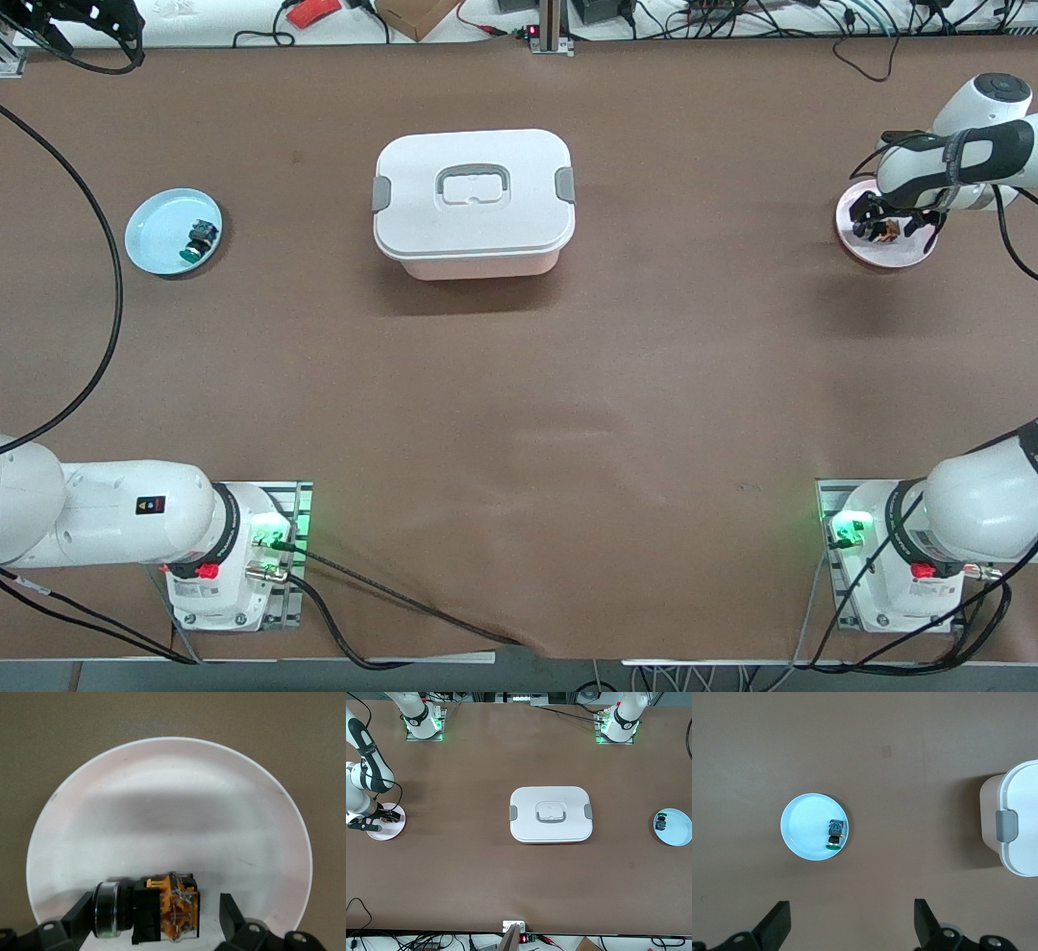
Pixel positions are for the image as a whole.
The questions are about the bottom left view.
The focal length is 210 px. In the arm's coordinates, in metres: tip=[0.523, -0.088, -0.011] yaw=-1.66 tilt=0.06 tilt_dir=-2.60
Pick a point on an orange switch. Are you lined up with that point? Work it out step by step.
Orange switch: at (162, 910)
Going straight down, the gripper lands at: (160, 898)
Gap right in the picture ≈ 0.002 m
Gap up in the picture ≈ 0.011 m, after correcting for the viewing angle (in raw pixels, the point is below the landing spot)
Picture right, in the arm's axes = (cos(yaw), sin(yaw)) = (cos(-1.66), sin(-1.66)) = (-0.089, -0.996)
Picture up, in the arm's axes = (-sin(yaw), cos(yaw)) = (0.996, -0.089)
Move = gap right * picture right + gap up * picture up = 0.002 * (-0.089, -0.996) + 0.011 * (0.996, -0.089) = (0.011, -0.003) m
New position = tip + move = (0.523, -0.088) + (0.011, -0.003) = (0.534, -0.091) m
Length of the move = sqrt(0.011^2 + (-0.003)^2) = 0.011 m
Lined up (within 0.02 m)? 0.011 < 0.02, so yes
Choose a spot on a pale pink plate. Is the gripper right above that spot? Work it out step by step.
Pale pink plate: at (162, 810)
Going straight down, the gripper lands at: (160, 898)
Gap right in the picture ≈ 0.003 m
Gap up in the picture ≈ 0.071 m
Picture right, in the arm's axes = (cos(yaw), sin(yaw)) = (cos(-1.66), sin(-1.66)) = (-0.089, -0.996)
Picture up, in the arm's axes = (-sin(yaw), cos(yaw)) = (0.996, -0.089)
Move = gap right * picture right + gap up * picture up = 0.003 * (-0.089, -0.996) + 0.071 * (0.996, -0.089) = (0.070, -0.009) m
New position = tip + move = (0.523, -0.088) + (0.070, -0.009) = (0.593, -0.097) m
Length of the move = sqrt(0.070^2 + (-0.009)^2) = 0.071 m
Lined up (within 0.02 m)? 0.071 >= 0.02, so no
